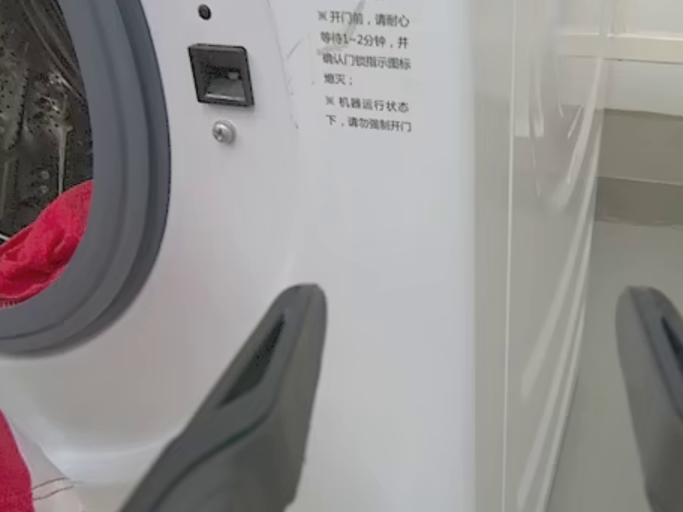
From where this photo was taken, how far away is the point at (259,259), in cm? 31.0cm
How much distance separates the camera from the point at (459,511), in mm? 317mm
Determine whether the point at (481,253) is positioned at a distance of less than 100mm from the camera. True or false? false
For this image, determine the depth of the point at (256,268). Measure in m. 0.313m
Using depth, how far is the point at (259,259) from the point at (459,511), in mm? 139mm
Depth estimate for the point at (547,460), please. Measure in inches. 22.6in
